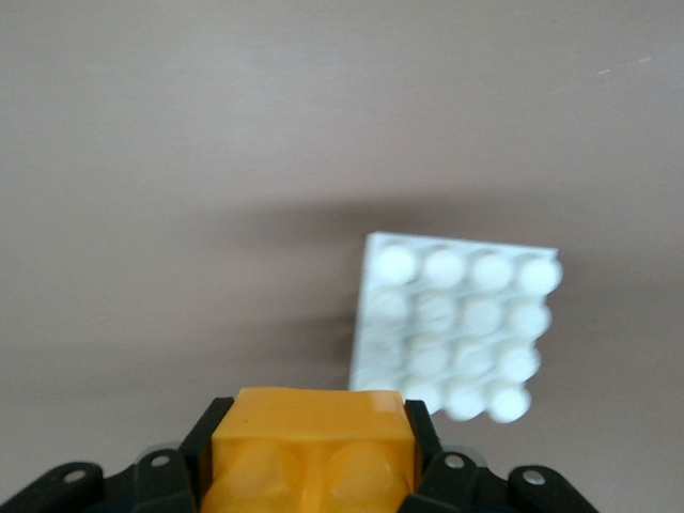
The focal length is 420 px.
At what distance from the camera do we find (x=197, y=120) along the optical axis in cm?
25.3

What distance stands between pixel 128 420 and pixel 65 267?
120mm

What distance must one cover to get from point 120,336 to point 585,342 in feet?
1.11

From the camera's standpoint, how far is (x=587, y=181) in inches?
10.96

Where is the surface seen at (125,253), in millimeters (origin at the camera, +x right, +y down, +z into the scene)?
(-145, -5, 271)

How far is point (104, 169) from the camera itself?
0.26 meters

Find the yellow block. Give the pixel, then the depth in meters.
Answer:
(308,449), 0.120 meters

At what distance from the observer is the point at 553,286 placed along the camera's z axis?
0.28 m

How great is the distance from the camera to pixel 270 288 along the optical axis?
0.930 ft

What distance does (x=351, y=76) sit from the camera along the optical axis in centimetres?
25.2

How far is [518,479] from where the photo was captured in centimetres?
10.3

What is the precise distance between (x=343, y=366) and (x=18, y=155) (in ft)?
0.82

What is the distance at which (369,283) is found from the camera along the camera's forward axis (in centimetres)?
28.2

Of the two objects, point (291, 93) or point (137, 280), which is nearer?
point (291, 93)

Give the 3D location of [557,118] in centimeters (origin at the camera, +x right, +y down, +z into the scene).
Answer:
(13.7, -9.3, 26.6)

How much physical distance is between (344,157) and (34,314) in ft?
0.77

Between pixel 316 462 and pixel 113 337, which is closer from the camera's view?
pixel 316 462

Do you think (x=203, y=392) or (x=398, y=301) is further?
(x=203, y=392)
